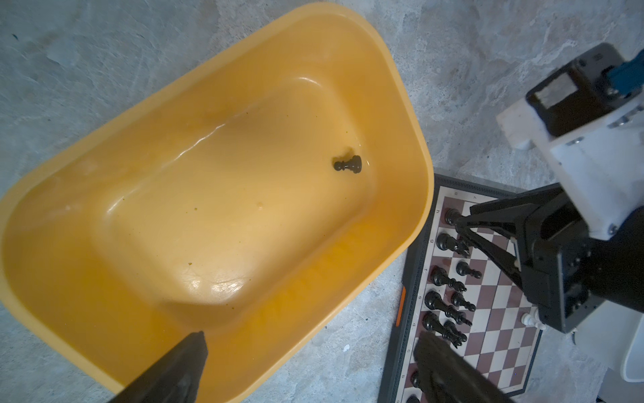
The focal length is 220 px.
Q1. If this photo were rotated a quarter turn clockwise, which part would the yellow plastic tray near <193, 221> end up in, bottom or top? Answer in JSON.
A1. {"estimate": "top"}

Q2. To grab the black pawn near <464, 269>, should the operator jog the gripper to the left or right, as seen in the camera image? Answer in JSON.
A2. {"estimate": "right"}

